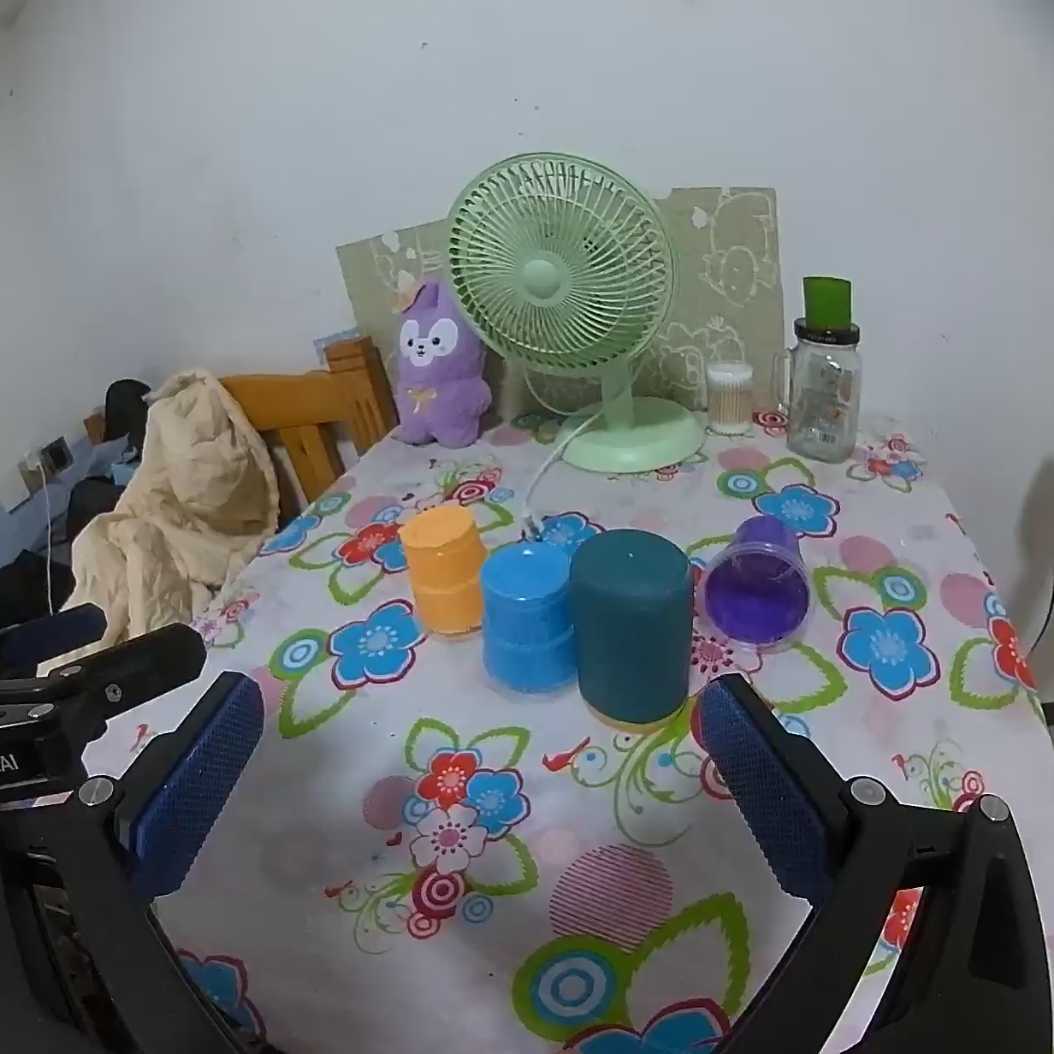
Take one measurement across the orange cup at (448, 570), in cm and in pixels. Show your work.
Physical size: about 9.3 cm
Opposite edges: (434, 507), (463, 633)
Size in the image = sqrt((463 - 434)^2 + (633 - 507)^2) = 129 px
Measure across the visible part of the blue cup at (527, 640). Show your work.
Physical size: about 9.5 cm
Opposite edges: (522, 542), (531, 693)
Size in the image = sqrt((531 - 522)^2 + (693 - 542)^2) = 151 px
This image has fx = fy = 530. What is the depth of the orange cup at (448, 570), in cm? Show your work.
Depth = focal length * physical size / size in the image = 530 * 9.3 / 129 = 38.2 cm
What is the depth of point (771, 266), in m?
0.50
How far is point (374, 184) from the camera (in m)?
0.62
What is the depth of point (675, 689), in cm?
26.6
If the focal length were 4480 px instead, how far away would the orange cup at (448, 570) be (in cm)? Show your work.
Depth = focal length * physical size / size in the image = 4480 * 9.3 / 129 = 323.0 cm
